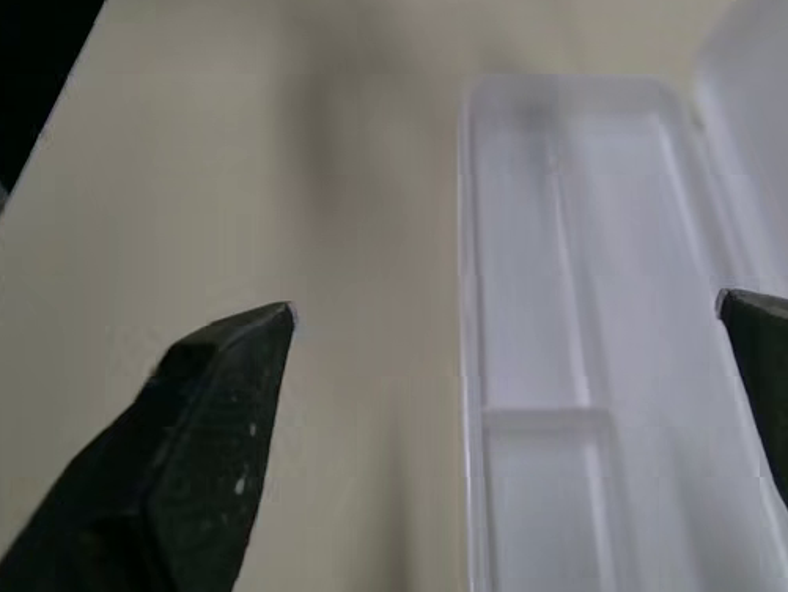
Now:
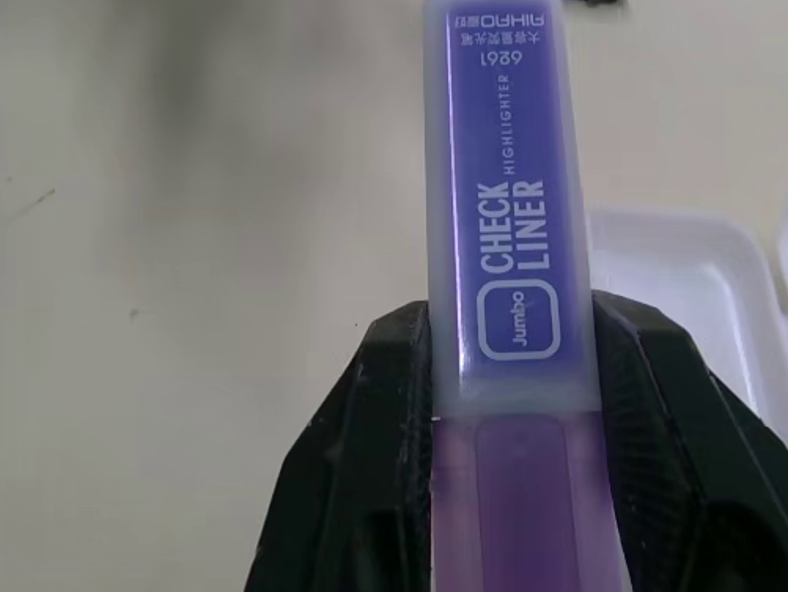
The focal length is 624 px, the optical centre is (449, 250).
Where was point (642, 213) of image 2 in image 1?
[598, 81]
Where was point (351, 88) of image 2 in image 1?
[387, 16]
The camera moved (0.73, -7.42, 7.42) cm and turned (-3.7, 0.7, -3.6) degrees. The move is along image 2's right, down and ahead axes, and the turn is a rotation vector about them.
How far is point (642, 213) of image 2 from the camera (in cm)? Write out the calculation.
In image 1: (598, 81)
Lens distortion: small
With the camera's turn undone = (598, 81) rotated by (3.7, -0.7, 3.6) degrees = (605, 47)
Shift in y = 47 − 213 = -166 px
Pixels from centre = 47 − 250 = -203 px
Depth = (focal length × move down − pixels from centre × move ahead) ÷ shift = (624 × (-7.42) − (-203) × 7.42) ÷ (-166) = (-4630.08 − (-1506.26)) ÷ (-166) = -3123.82 ÷ (-166) = 18.8 cm
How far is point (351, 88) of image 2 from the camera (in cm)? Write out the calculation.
In image 1: (387, 16)
Lens distortion: small
With the camera's turn undone = (387, 16) rotated by (3.7, -0.7, 3.6) degrees = (394, -35)
Shift in y = -35 − 88 = -123 px
Pixels from centre = -35 − 250 = -285 px
Depth = (focal length × move down − pixels from centre × move ahead) ÷ shift = (624 × (-7.42) − (-285) × 7.42) ÷ (-123) = (-4630.08 − (-2114.7)) ÷ (-123) = -2515.38 ÷ (-123) = 20.5 cm
